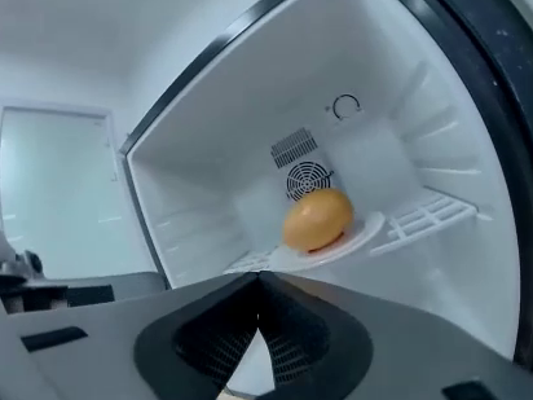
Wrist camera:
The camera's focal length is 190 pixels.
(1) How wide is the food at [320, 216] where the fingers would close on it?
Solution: 63 mm
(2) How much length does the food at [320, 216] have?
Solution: 89 mm
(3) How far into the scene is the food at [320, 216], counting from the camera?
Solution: 209 mm
